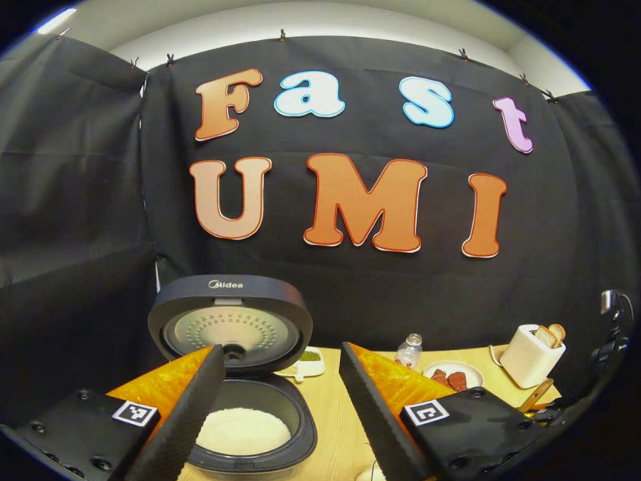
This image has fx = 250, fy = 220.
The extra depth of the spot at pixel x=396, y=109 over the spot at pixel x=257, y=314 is 39.1 cm.
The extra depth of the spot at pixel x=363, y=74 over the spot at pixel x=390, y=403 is 60.2 cm.
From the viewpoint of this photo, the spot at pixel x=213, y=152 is 78.8 cm away.
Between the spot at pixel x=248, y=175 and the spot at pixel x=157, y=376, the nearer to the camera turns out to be the spot at pixel x=157, y=376.
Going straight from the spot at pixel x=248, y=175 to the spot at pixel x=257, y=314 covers 61.9 cm.
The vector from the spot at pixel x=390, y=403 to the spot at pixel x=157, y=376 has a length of 11.3 cm.
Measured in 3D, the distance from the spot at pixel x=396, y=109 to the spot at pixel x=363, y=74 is 19.9 cm.
